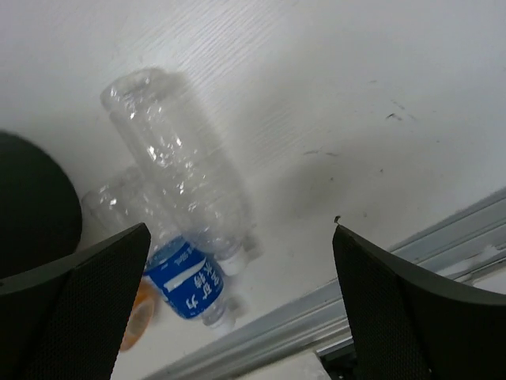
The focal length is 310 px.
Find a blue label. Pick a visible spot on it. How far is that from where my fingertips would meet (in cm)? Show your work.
Where the fingertips would meet: pixel (240, 229), depth ≈ 14.9 cm
Blue label: pixel (188, 281), depth ≈ 30.6 cm
Ahead = object depth - fingertip depth = 30.6 - 14.9 = 15.7 cm
Right of the fingertips ≈ -5.8 cm
Down from the fingertips ≈ 6.9 cm
Distance = √(ahead² + right² + down²) = √(15.7² + (-5.8)² + 6.9²) = 18.1 cm
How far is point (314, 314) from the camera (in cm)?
38.1
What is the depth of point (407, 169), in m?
0.315
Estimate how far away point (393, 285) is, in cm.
8.5
